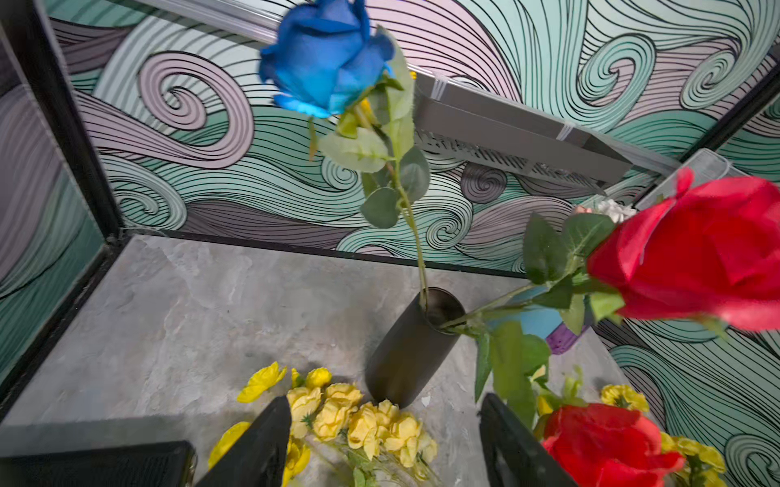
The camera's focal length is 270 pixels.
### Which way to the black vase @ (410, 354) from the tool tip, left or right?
right

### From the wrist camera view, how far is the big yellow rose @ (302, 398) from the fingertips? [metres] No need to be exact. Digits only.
0.34

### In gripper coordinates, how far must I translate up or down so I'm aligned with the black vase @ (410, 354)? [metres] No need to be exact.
0.20 down

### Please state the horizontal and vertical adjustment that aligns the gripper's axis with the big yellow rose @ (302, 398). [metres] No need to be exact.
0.12 left, 0.26 down

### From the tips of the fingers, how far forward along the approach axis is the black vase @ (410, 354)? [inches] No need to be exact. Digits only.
8

